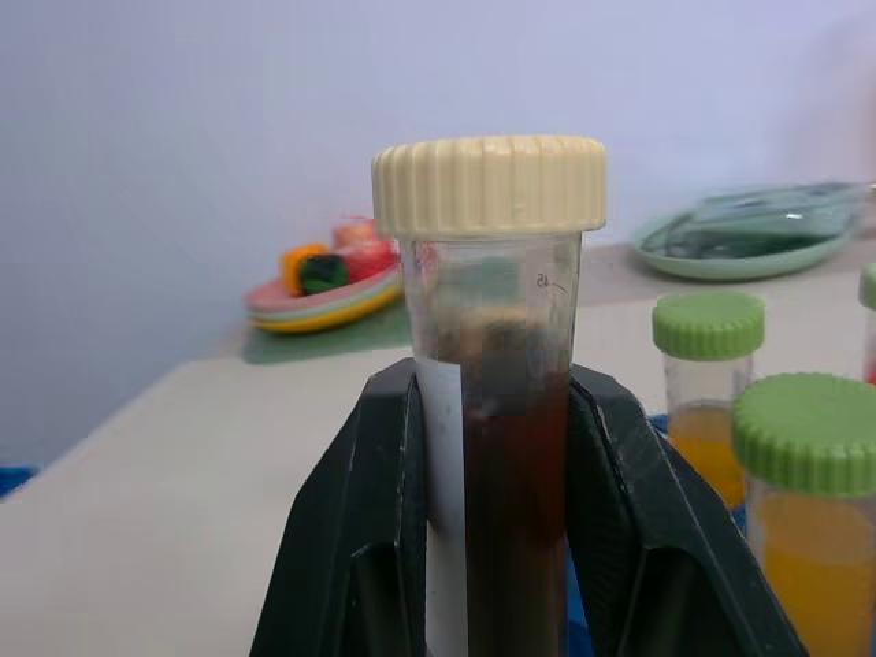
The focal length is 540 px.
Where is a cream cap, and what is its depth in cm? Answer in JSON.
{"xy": [509, 185], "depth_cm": 6.6}
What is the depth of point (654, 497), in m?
0.061
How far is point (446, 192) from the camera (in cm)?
6.7
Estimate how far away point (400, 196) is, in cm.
7.1
